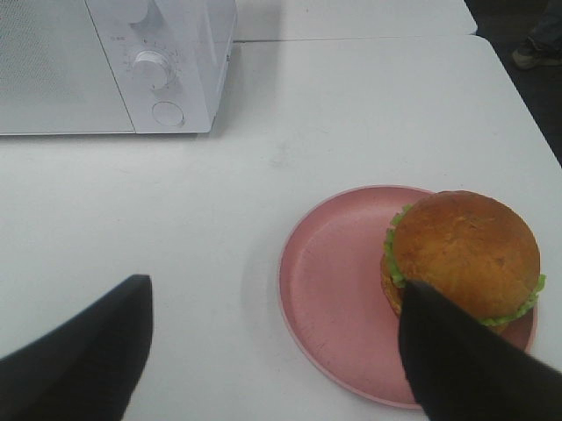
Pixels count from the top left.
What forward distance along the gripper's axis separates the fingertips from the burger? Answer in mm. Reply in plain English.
The remaining forward travel before the fingers are even with the burger is 155 mm.
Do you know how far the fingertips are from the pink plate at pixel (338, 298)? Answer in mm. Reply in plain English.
The pink plate is located 275 mm from the end effector's fingertips.
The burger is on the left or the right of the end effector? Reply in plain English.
For alignment with the burger, the direction of travel is right.
